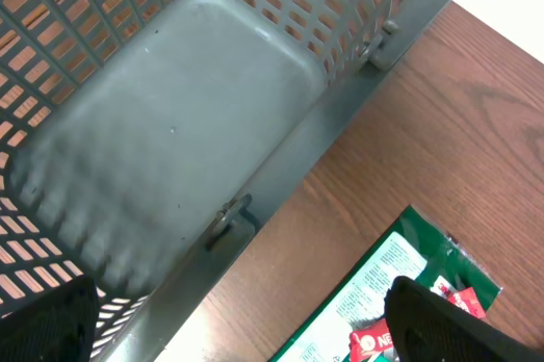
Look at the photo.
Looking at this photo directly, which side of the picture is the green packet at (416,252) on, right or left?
right
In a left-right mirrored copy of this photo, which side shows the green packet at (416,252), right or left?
left
